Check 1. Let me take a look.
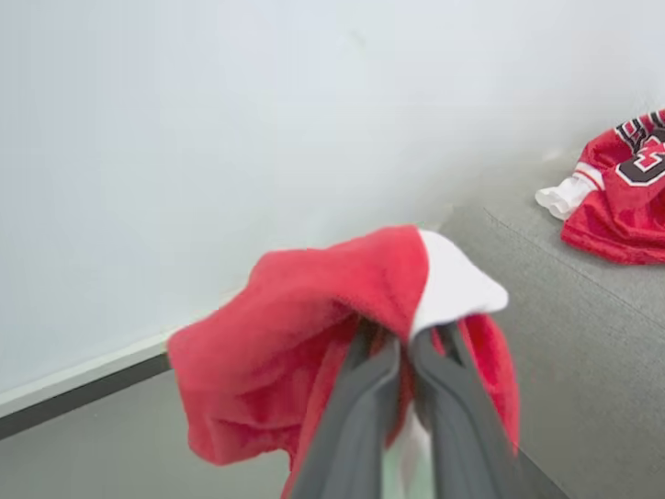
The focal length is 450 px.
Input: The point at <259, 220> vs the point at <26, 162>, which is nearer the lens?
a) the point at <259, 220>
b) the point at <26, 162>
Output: b
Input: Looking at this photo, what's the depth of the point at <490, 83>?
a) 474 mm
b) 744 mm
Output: b
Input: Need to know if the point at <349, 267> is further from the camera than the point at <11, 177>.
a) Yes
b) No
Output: b
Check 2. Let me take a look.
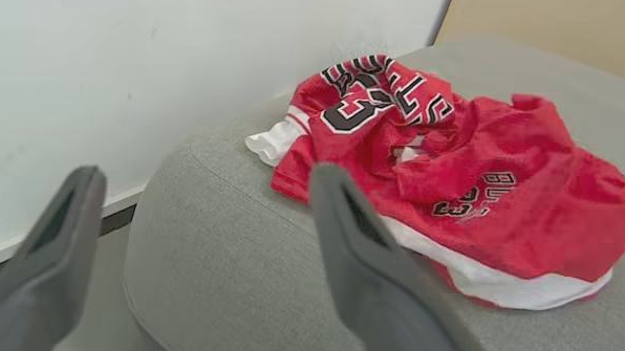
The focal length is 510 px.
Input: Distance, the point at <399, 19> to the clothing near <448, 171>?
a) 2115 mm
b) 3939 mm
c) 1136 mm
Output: c
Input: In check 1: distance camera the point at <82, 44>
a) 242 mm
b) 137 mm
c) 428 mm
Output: c
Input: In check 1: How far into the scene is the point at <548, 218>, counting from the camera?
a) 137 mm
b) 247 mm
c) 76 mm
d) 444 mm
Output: d
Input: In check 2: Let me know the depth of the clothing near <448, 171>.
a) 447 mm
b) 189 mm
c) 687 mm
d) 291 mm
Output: a
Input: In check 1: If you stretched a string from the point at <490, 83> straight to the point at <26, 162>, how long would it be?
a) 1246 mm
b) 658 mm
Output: b
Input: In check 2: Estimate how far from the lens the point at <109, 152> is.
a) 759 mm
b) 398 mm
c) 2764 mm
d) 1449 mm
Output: a
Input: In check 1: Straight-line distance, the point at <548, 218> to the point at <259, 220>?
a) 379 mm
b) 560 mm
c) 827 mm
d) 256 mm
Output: a
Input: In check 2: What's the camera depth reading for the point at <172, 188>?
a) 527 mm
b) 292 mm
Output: a
